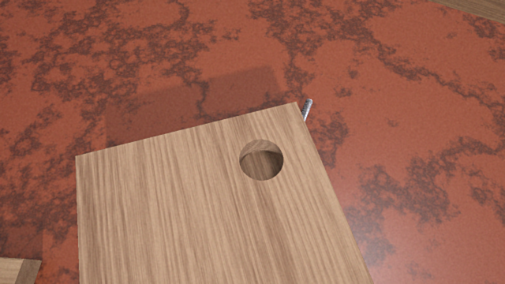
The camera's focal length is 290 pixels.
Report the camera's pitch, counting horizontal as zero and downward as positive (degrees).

64

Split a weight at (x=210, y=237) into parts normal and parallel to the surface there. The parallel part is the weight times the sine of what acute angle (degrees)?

0

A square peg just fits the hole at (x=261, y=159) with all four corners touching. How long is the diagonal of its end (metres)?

0.035

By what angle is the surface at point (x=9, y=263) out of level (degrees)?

0

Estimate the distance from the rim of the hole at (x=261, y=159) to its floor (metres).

0.023

